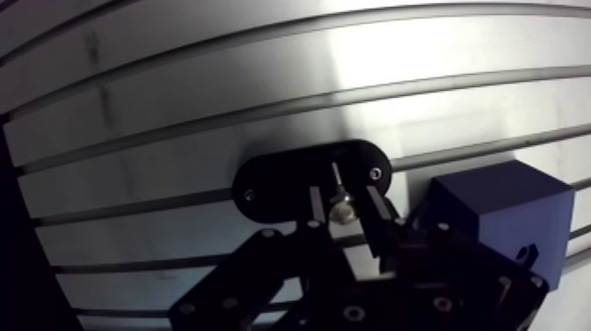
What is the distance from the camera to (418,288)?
0.294 feet

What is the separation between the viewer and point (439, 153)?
217 millimetres

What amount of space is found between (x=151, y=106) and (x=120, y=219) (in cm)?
9.2

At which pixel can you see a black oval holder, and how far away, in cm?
(281, 180), 21.1 cm

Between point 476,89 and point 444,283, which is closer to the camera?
point 444,283

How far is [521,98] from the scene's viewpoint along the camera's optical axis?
198 mm

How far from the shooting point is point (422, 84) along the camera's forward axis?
20.7cm

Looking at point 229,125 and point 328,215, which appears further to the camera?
point 229,125

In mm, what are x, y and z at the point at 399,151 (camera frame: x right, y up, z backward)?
(77, 11, -214)

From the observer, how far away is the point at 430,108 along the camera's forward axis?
205 mm

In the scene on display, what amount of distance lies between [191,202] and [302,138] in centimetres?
9.2

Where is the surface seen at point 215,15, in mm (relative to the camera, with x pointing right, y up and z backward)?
(-43, 98, -196)

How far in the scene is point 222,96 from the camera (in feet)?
0.690

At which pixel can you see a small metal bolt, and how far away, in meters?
(340, 207), 0.174 meters

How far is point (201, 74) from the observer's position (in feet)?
0.679

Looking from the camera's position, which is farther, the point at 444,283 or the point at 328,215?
the point at 328,215

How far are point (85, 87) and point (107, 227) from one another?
4.36 inches

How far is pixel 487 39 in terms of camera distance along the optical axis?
18.9 centimetres

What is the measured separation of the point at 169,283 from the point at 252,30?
0.201 meters
